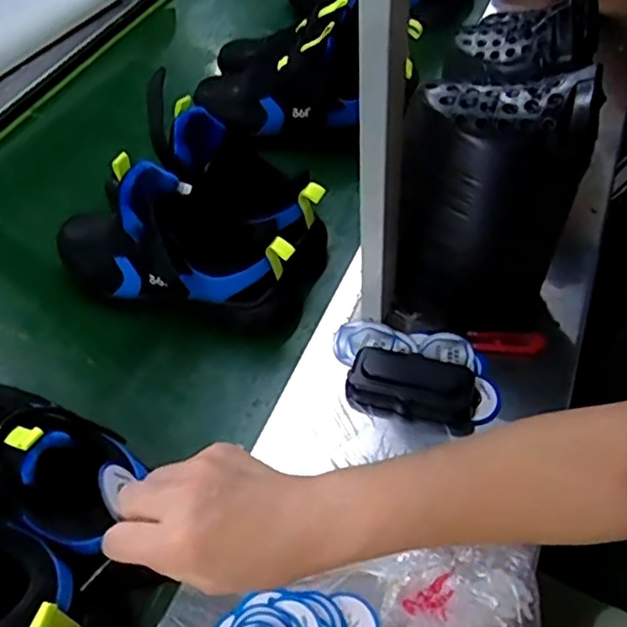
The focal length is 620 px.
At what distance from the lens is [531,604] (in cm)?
41.8

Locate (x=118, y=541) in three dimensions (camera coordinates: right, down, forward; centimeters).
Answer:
(-10.5, 12.3, 33.7)

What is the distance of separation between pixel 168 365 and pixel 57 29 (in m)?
0.768

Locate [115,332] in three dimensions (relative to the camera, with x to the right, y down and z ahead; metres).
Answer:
(-0.210, 0.020, 0.662)

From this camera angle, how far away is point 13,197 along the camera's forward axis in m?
0.802

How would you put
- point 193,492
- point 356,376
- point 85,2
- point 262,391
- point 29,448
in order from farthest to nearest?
1. point 85,2
2. point 262,391
3. point 356,376
4. point 29,448
5. point 193,492

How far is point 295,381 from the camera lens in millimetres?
594

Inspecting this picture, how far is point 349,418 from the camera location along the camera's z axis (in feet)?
1.784

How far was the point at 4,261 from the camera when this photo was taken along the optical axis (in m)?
0.731

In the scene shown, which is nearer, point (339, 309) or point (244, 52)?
point (339, 309)

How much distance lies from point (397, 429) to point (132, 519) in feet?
0.821

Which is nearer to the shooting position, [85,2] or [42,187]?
[42,187]

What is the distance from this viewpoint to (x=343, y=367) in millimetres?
579

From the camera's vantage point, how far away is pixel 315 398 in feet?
1.866

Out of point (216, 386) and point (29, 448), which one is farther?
point (216, 386)

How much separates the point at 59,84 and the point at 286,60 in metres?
0.416

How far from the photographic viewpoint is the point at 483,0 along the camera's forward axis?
1204mm

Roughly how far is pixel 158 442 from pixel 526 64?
55.4 centimetres

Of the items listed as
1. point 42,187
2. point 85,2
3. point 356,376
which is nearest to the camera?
point 356,376

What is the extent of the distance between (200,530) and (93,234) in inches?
17.13

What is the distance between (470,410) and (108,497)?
0.309m

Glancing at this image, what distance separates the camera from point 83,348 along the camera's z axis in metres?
0.651

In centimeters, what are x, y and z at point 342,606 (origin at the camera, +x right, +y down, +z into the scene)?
(2.0, 20.6, 43.9)
